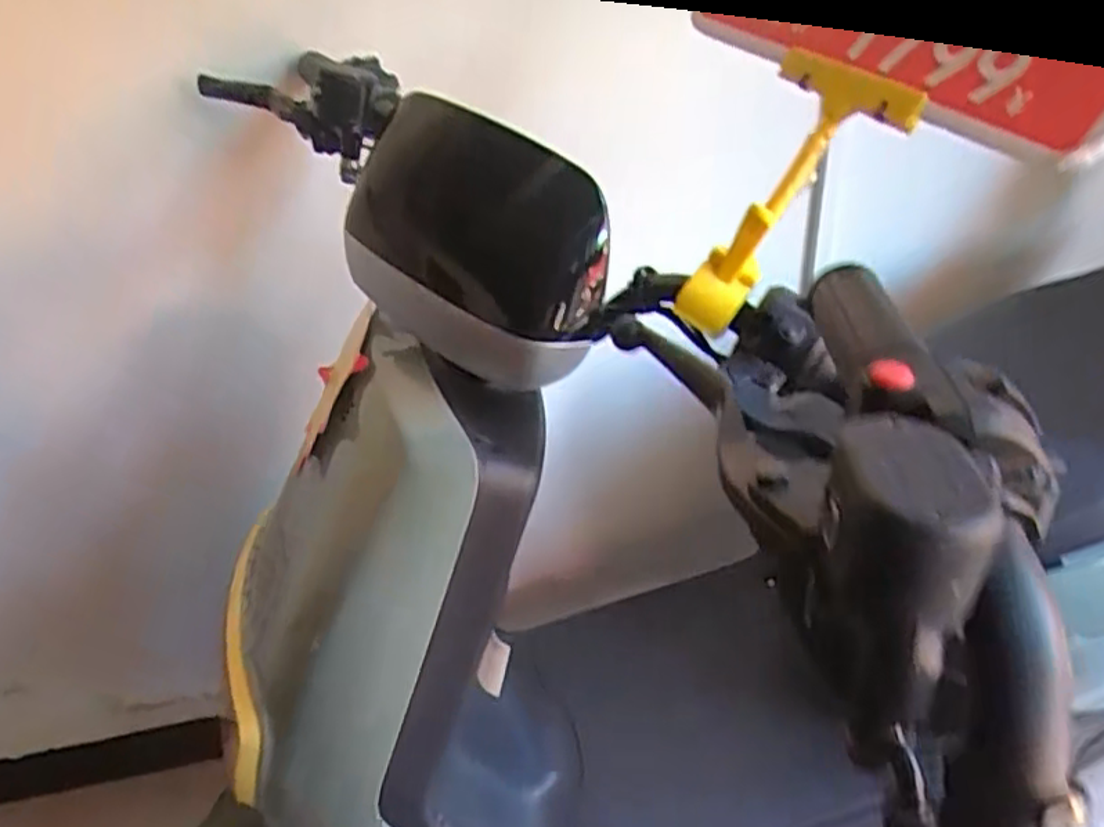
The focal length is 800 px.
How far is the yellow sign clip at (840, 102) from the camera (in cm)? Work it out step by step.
Edge pixels: (836, 60), (711, 337)
Physical size ≈ 20.0 cm
Apparent size = √((836 − 711)² + (337 − 60)²) = 304 px
Depth = focal length × physical size ÷ apparent size = 800 × 20.0 ÷ 304 = 52.6 cm
